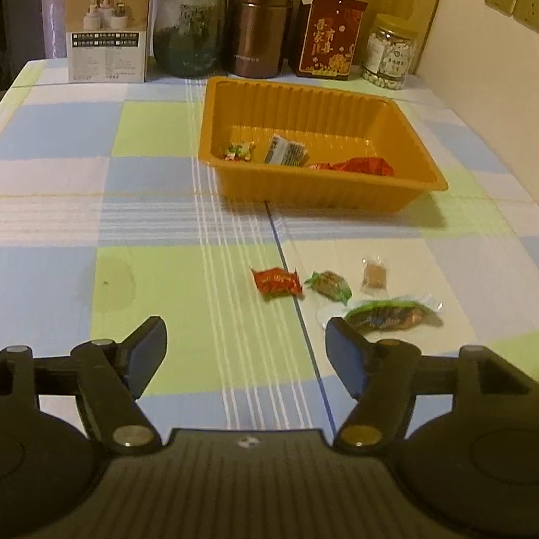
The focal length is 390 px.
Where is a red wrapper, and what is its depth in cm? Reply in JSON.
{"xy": [273, 282], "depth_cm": 33.6}
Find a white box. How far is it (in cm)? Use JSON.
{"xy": [108, 1], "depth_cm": 49.1}
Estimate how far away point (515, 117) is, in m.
0.554
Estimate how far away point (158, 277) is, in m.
0.340
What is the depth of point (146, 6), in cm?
51.2
